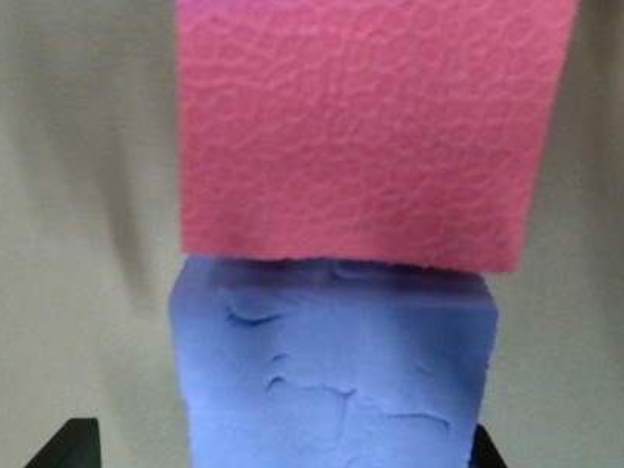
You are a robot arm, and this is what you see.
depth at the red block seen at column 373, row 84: 9 centimeters.
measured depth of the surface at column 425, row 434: 12 centimeters.
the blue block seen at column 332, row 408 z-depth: 11 centimeters.
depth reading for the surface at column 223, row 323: 11 centimeters.
